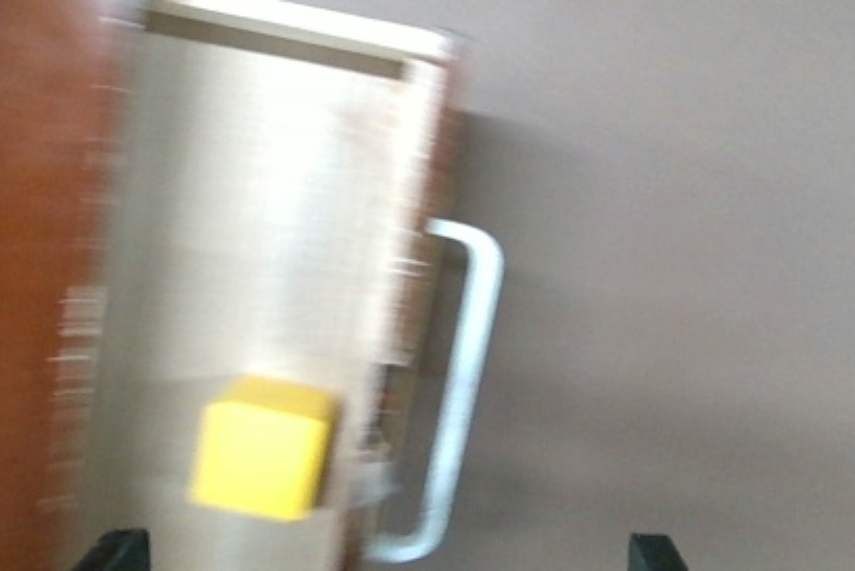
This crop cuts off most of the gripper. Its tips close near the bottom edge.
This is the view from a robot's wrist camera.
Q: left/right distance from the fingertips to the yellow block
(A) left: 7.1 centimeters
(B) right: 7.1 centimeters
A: A
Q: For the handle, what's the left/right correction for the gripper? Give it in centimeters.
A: Right: 0.3 centimeters.
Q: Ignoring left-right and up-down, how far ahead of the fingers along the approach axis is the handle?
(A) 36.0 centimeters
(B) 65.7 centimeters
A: A
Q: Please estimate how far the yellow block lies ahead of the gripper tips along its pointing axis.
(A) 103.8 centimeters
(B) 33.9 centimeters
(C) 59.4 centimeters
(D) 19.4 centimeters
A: D
